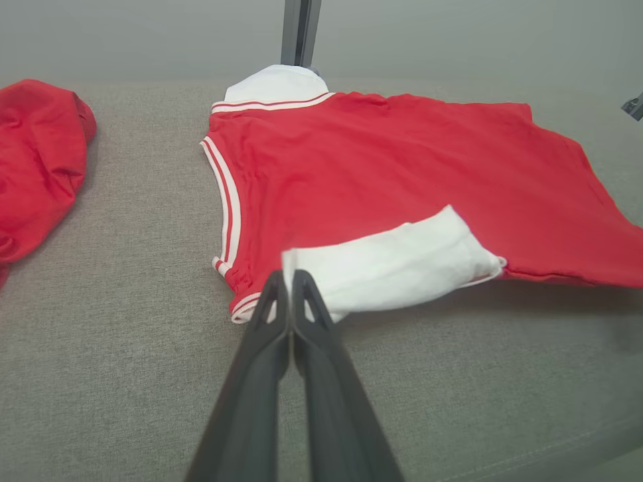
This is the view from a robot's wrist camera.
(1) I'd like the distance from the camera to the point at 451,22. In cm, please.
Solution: approximately 73.1cm
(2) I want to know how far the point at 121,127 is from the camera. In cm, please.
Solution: approximately 34.0cm
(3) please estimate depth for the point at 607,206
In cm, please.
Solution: approximately 37.0cm
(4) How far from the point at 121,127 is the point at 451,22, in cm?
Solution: approximately 71.6cm
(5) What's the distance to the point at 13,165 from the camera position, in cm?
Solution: approximately 24.8cm
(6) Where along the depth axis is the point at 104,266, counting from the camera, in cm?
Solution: approximately 24.0cm
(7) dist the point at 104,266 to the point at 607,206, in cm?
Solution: approximately 49.7cm
